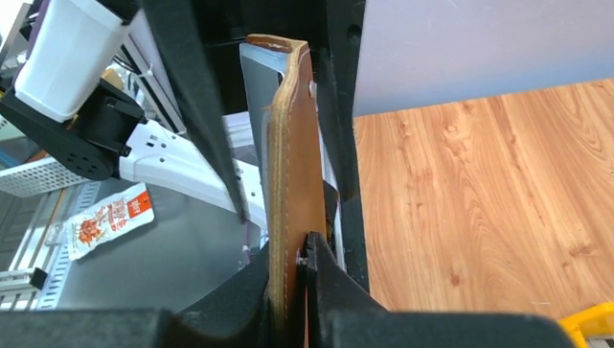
Q: Note to self: check how much farther the point at [37, 120] is from the camera than the point at [219, 47]. Answer in centimetres. Leave out the unit.
A: 19.7
Q: Estimate the distance that separates the point at [63, 207] and the point at [130, 325]. Answer in centimetres. Leave out the unit.
A: 88.6
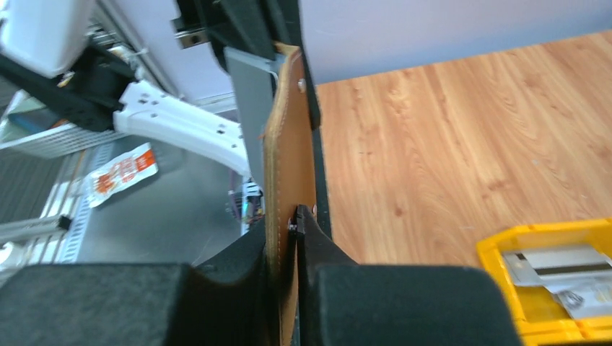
Q: Note to self: check how much farther the point at [88, 145] is from the camera than the point at [553, 213]. Answer in centimetres. Leave out the unit.
A: 27.8
Q: Estimate the distance that separates the point at [312, 52] and the point at [488, 181]. Answer in centimetres. Leave out the unit.
A: 43.5
